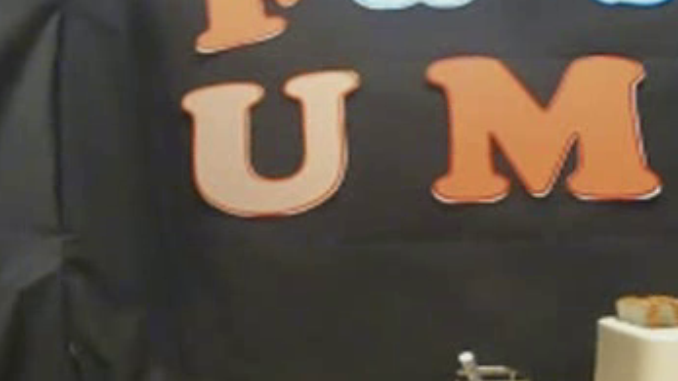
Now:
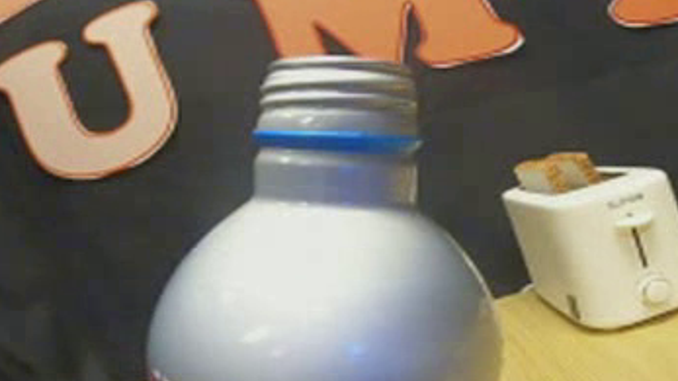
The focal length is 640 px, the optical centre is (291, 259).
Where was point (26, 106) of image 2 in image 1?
[206, 134]
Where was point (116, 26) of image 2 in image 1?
[316, 87]
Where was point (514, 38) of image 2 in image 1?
[653, 186]
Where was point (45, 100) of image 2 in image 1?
[226, 134]
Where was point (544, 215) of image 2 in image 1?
[631, 342]
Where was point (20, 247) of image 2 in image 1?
[151, 254]
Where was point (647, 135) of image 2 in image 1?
out of view
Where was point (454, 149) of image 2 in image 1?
[568, 274]
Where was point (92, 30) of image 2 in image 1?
[293, 84]
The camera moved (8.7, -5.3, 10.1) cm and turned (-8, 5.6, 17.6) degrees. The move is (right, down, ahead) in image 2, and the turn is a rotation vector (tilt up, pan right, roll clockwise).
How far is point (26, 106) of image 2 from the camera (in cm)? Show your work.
Same point in image 1: (206, 134)
Lens distortion: too large to triangulate
Depth ≈ 103.6 cm
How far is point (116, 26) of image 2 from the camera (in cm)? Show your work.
Same point in image 1: (316, 87)
Lens distortion: too large to triangulate
Depth ≈ 96.1 cm
